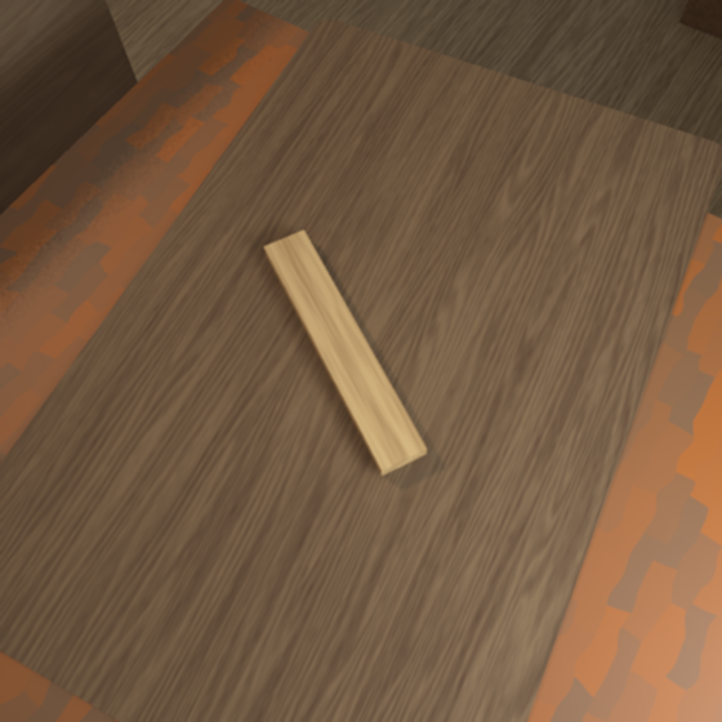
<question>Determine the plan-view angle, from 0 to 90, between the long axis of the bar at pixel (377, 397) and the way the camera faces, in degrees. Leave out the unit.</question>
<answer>23</answer>
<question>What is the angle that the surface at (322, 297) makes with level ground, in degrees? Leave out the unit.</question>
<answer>0</answer>
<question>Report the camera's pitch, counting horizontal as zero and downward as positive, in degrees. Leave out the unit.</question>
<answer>64</answer>
